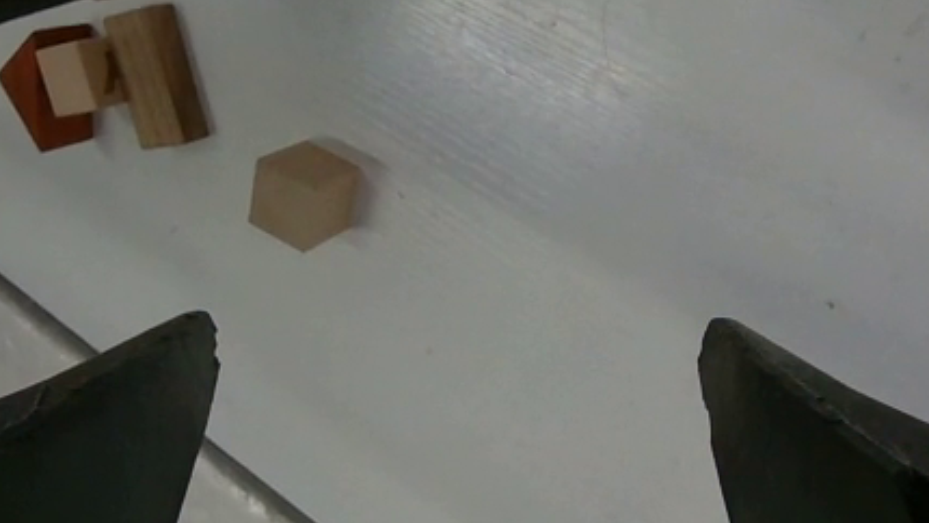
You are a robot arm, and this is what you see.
Shifting my gaze from the loose cube @ x=307, y=191 to the red-brown wedge in this shot, do my eyes move left or right?
Options: left | right
left
In a mirrored, selfie-style preview of this shot, which way from the red-brown wedge is the loose cube @ x=307, y=191: right or left?
Options: right | left
left
A curtain is lowered over the photo from its top edge. Which of the red-brown wedge or the loose cube @ x=307, y=191 gets covered first?
Options: the loose cube | the red-brown wedge
the red-brown wedge
